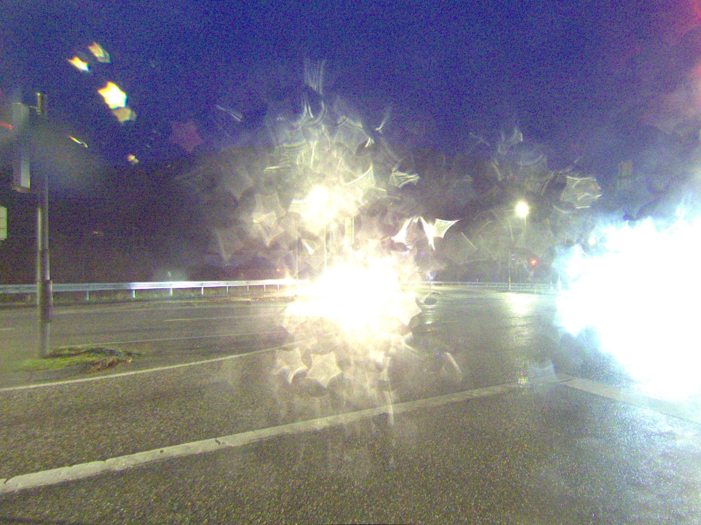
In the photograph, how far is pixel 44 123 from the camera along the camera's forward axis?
6436mm

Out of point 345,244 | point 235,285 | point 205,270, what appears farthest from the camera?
point 205,270

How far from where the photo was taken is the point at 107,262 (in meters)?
25.6

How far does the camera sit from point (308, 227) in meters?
19.8

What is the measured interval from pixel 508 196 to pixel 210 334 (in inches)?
1193

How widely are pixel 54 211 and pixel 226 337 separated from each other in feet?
11.2

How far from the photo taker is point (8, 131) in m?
6.19

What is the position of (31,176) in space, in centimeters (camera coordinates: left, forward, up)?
(444, 624, 116)

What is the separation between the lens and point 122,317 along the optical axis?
11411 mm

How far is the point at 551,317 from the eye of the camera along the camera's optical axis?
1200cm

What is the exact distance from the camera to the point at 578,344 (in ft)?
26.1

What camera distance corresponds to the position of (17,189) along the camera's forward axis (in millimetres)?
6188

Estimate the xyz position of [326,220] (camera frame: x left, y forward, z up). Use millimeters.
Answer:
(1075, 19926, 1864)

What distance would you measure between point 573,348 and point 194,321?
818 centimetres

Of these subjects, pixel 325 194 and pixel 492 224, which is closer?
pixel 325 194

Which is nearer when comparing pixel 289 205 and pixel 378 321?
pixel 378 321

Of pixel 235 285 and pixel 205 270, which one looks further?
pixel 205 270

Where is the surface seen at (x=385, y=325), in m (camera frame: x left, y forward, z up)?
(-0.81, 9.94, -1.41)

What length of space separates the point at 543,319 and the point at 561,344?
411 centimetres

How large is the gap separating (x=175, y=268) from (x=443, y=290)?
57.2 feet

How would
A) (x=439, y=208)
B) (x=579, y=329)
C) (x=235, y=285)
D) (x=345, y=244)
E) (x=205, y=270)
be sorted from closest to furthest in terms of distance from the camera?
(x=579, y=329)
(x=345, y=244)
(x=439, y=208)
(x=235, y=285)
(x=205, y=270)

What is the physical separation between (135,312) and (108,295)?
8301 mm

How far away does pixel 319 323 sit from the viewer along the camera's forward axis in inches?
402
